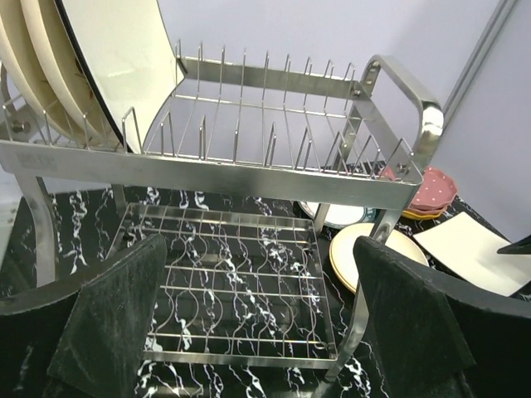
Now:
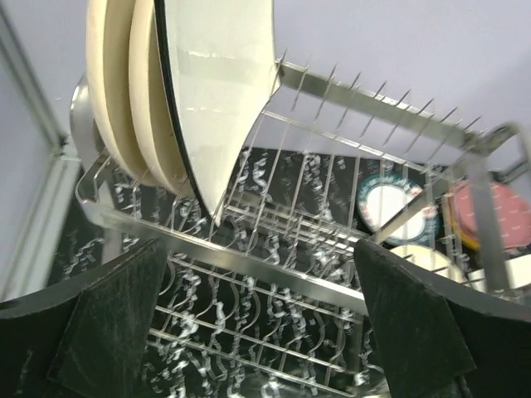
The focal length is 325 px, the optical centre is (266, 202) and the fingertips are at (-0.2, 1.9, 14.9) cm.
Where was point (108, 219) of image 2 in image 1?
[23, 156]
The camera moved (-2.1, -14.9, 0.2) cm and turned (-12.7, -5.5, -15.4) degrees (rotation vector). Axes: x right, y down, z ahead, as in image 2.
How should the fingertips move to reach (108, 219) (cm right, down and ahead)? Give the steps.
Match in image 1: (23, 156)
Lens distortion: small
With the camera's turn undone = (23, 156) rotated by (12.7, 5.5, 15.4) degrees = (82, 24)
Parallax in y = 24 - 219 = -195 px
Pixels from centre = 24 - 202 = -178 px
Depth = (focal length · move down - pixels from centre · move ahead) / parallax = (325 · (-14.9) - (-178) · 0.2) / (-195) = (-4842.5 - (-35.6)) / (-195) = -4806.9 / (-195) = 24.7 cm
Right of the camera = (x - centre x) · depth / focal length = (108 - 266) · 24.7 / 325 = -12.0 cm
Down from the camera = (y - centre y) · depth / focal length = (219 - 202) · 24.7 / 325 = 1.3 cm
Offset = (right, down, depth) - fingertips = (-12.0, 1.3, 24.7) - (-0.2, 1.9, 14.9) = (-11.8, -0.6, 9.8) cm
Between the fingers? no
